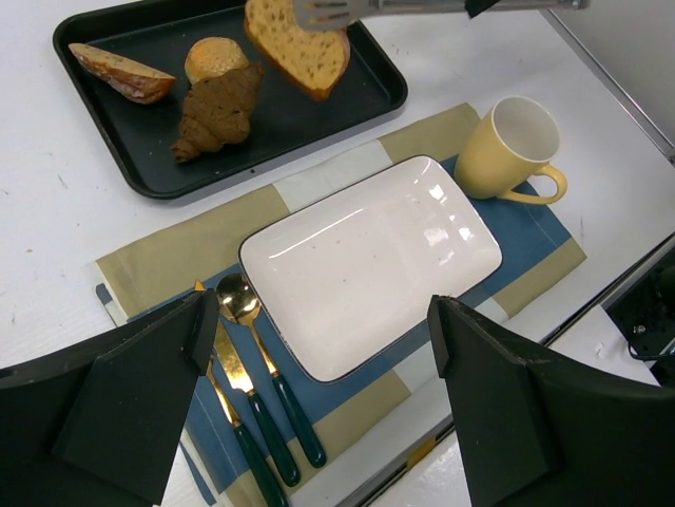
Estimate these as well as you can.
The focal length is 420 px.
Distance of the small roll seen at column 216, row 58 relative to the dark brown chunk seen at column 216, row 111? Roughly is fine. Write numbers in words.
Three inches.
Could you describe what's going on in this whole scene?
A place setting is laid out on a white surface, with an empty white plate, a yellow mug and green-handled gold cutlery on a blue, tan and white placemat. Behind it is a black tray holding several baked goods, with a metal utensil reaching in over a slice of bread. Two black gripper fingers frame the bottom of the view.
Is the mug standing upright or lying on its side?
The mug is standing upright.
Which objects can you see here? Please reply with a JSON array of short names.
["black baking tray", "bread slice", "bread end piece", "small round roll", "croissant", "metal tongs-like utensil", "white rectangular plate", "yellow mug", "striped placemat", "spoon", "knife", "third gold utensil with a green handle", "black gripper fingers"]
